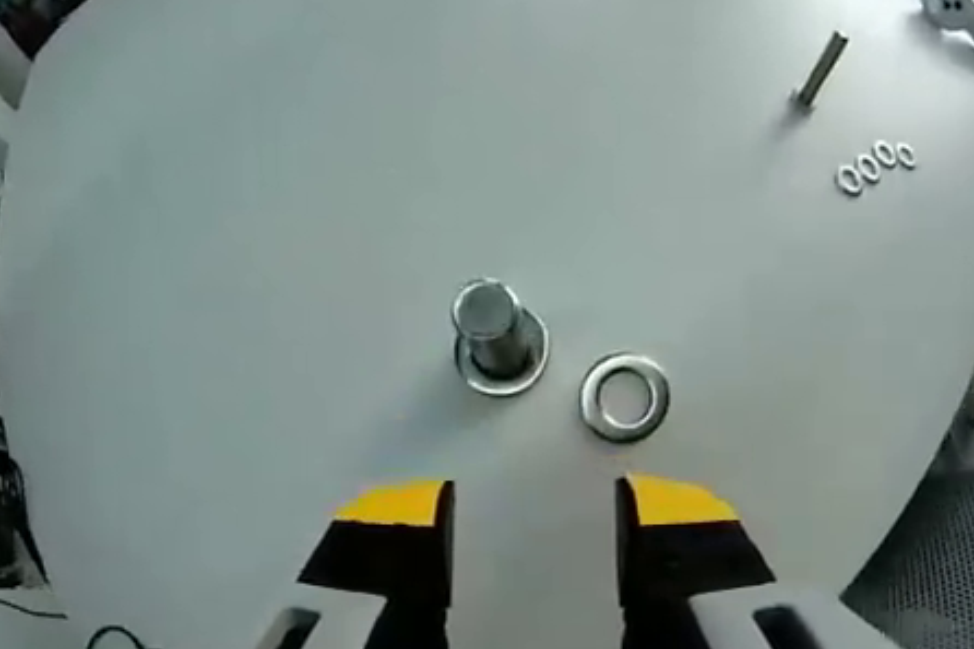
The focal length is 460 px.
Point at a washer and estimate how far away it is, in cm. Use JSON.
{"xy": [612, 429], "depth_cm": 17.6}
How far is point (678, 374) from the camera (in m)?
0.184
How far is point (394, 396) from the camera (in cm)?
18.5
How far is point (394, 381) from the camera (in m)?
0.187
